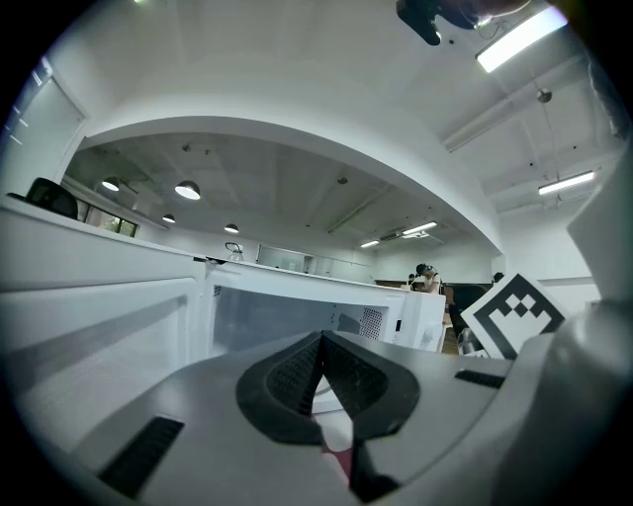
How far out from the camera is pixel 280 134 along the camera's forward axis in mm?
1056

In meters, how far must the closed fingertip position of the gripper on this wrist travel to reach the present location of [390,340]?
0.206

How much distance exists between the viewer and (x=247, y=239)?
175.62 inches

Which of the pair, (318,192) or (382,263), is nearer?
(318,192)

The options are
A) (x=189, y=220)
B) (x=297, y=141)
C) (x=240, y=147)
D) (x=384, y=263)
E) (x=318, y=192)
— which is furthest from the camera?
(x=384, y=263)

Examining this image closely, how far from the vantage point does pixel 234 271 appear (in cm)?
17.2

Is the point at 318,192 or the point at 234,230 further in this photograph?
the point at 234,230

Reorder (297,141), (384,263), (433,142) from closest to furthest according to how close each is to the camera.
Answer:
(297,141) < (433,142) < (384,263)

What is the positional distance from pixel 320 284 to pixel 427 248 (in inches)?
218.67

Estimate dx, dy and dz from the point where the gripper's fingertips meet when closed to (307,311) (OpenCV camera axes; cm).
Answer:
(-4.4, 12.6, 34.2)

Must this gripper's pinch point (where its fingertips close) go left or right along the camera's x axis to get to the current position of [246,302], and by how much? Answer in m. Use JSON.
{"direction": "left", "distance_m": 0.218}

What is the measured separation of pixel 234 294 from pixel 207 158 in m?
3.380

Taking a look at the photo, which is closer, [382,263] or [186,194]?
[186,194]

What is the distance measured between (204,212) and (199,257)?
5.450 meters

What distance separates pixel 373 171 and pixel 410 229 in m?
3.355

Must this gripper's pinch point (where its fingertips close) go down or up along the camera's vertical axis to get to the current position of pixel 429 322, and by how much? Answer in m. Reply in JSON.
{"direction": "down", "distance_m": 0.076}

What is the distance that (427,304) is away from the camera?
234 mm

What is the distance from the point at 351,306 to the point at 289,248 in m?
4.537

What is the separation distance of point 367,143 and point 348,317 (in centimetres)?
152.9

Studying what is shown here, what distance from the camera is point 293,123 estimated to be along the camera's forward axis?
1004 millimetres

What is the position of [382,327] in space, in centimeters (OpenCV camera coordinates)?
(11.7, 13.4, 24.8)

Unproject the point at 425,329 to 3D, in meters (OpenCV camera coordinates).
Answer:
(0.200, 0.139, 0.227)

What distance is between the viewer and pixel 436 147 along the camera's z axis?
159.4cm

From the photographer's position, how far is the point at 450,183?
1.572 metres

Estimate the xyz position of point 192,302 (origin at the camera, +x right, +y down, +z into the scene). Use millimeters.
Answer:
(-131, 50, 124)

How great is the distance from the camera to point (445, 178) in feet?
5.068

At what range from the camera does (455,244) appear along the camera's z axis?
3.611 meters
